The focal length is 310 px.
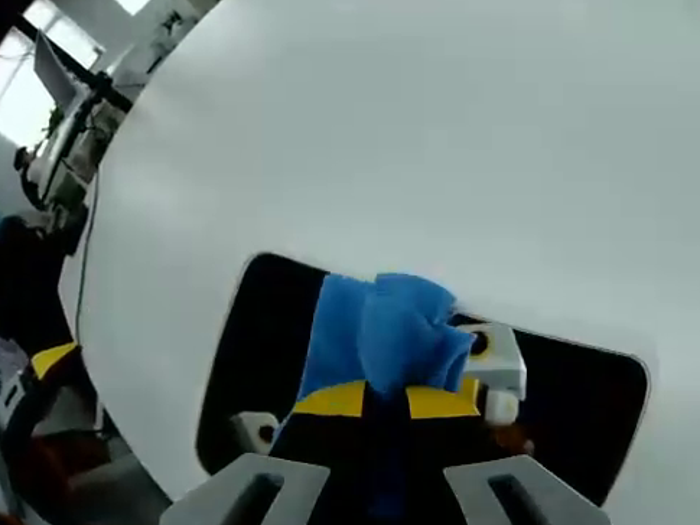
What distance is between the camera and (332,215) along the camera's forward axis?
0.173 m

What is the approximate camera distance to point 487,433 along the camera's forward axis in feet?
0.231

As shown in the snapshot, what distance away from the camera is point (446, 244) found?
0.470 ft

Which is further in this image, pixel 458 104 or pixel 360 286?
pixel 458 104

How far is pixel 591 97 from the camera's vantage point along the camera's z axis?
126mm

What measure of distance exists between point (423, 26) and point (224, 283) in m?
0.257

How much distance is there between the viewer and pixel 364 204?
167 millimetres

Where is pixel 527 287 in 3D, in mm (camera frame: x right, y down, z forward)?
(81, 13, 123)

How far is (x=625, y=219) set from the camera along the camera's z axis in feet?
0.350

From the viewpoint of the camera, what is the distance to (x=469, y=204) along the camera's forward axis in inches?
5.65

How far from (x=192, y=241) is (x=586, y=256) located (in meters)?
0.262

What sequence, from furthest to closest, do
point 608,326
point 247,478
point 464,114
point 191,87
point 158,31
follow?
1. point 158,31
2. point 191,87
3. point 464,114
4. point 608,326
5. point 247,478

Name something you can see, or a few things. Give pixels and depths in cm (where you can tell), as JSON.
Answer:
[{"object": "mirror", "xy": [585, 393]}, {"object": "blue cloth", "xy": [380, 328], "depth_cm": 10.8}]

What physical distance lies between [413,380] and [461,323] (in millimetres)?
37

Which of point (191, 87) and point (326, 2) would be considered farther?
point (191, 87)

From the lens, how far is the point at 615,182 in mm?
112

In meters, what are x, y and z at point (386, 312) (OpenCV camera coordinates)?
(0.013, 0.018, 0.109)

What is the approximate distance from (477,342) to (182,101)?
427 mm
